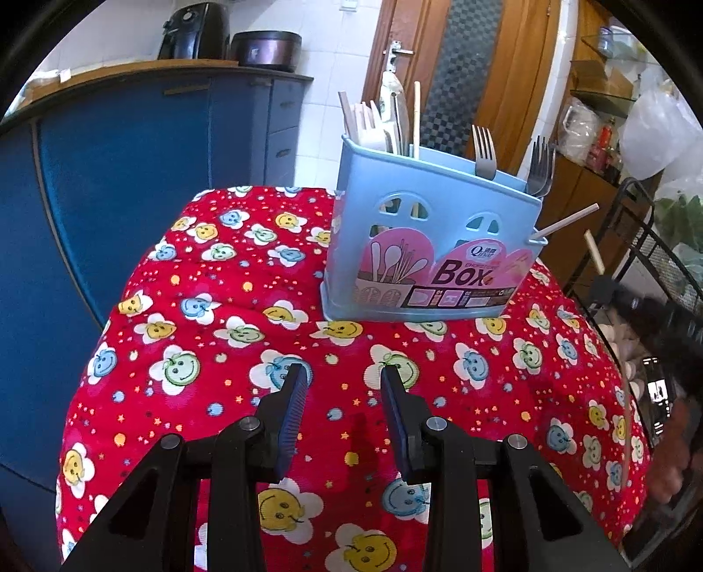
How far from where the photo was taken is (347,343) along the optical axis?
18.9cm

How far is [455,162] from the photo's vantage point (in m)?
0.19

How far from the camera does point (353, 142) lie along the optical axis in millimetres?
151

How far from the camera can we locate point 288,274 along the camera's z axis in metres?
0.26

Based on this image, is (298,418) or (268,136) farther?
(268,136)

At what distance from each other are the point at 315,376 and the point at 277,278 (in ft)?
0.38

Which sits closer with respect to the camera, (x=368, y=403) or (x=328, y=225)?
(x=368, y=403)

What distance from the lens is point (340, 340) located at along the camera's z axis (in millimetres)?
192

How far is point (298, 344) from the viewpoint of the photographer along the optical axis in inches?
7.41

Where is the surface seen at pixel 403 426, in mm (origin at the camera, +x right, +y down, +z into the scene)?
(18, 40, 79)

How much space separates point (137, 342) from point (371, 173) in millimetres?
203

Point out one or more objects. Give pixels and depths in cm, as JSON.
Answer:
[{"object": "table", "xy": [210, 309], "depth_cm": 20.8}]

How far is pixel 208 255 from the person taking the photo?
0.859 feet

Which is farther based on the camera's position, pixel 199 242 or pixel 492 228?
pixel 199 242

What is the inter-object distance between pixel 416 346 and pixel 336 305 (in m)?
0.07

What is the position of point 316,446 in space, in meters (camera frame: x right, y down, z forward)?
(-0.018, 0.085, 0.144)

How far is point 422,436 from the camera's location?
0.246ft

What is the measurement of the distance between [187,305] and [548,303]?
16.63 inches
